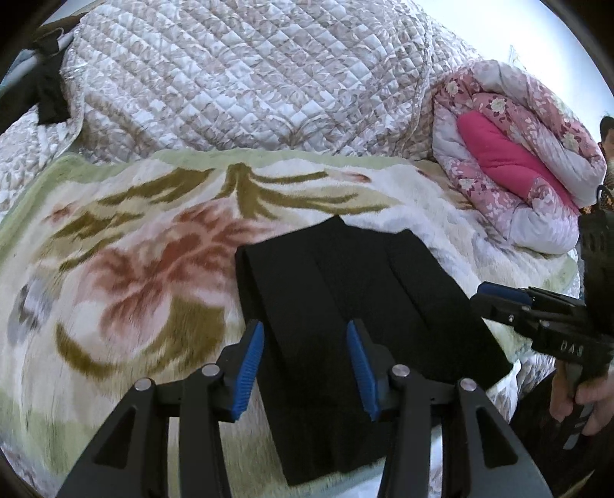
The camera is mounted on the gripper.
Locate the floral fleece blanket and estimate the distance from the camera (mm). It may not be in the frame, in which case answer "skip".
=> (134, 249), 213 mm
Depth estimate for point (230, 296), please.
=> 184 mm
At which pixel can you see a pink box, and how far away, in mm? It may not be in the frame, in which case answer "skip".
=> skip
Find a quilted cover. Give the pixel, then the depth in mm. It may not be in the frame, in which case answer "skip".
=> (250, 76), 339 mm
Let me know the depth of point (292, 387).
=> 119 mm
